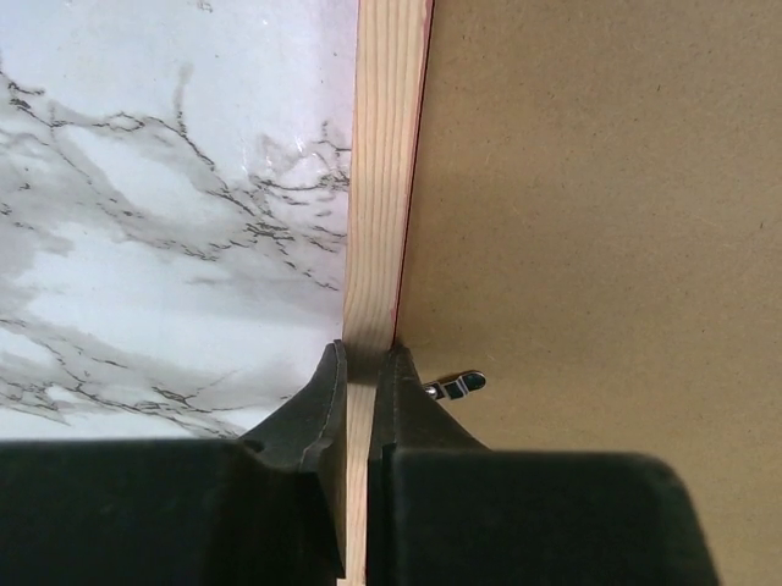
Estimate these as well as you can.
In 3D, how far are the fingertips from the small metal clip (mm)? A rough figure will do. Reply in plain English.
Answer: I'd put it at 49 mm.
